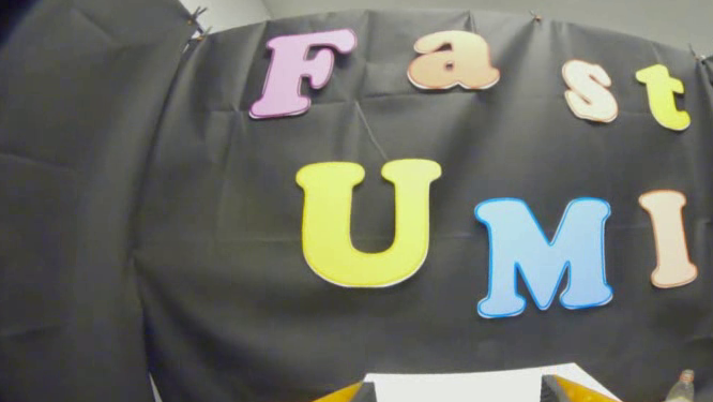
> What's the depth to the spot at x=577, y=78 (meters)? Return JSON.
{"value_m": 0.809}
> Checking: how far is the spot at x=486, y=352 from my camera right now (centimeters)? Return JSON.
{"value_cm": 68.5}
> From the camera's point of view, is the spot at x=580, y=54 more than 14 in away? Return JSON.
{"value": true}
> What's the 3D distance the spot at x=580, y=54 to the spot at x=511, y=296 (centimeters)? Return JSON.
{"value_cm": 89.3}
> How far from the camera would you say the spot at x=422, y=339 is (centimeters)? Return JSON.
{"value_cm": 71.6}
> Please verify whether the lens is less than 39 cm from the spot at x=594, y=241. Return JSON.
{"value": false}
